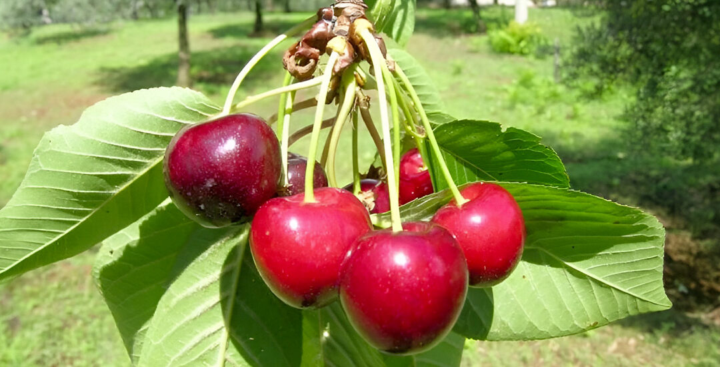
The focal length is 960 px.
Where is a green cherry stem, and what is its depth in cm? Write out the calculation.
Position in the image: (383, 120)
Edge pixels: (369, 23), (399, 231)
Size in the image = √((399 - 369)² + (231 - 23)²) = 210 px
Actual size ≈ 4.1 cm
Depth = focal length · actual size / size in the image = 960 · 4.1 / 210 = 18.7 cm
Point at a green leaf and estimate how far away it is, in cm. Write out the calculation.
Position in the image: (565, 267)
Edge pixels: (379, 223), (662, 258)
Size in the image = √((662 - 379)² + (258 - 223)²) = 285 px
Actual size ≈ 6.4 cm
Depth = focal length · actual size / size in the image = 960 · 6.4 / 285 = 21.6 cm
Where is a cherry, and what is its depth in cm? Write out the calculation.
Position in the image: (405, 287)
Edge pixels: (366, 339), (447, 231)
Size in the image = √((447 - 366)² + (339 - 231)²) = 135 px
Actual size ≈ 2.4 cm
Depth = focal length · actual size / size in the image = 960 · 2.4 / 135 = 17.1 cm
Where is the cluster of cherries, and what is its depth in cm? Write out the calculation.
Position in the image: (345, 235)
Edge pixels: (164, 163), (493, 284)
Size in the image = √((493 - 164)² + (284 - 163)²) = 351 px
Actual size ≈ 6.7 cm
Depth = focal length · actual size / size in the image = 960 · 6.7 / 351 = 18.3 cm
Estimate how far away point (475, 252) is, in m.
0.188
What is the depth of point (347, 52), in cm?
20.5
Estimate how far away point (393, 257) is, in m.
0.173
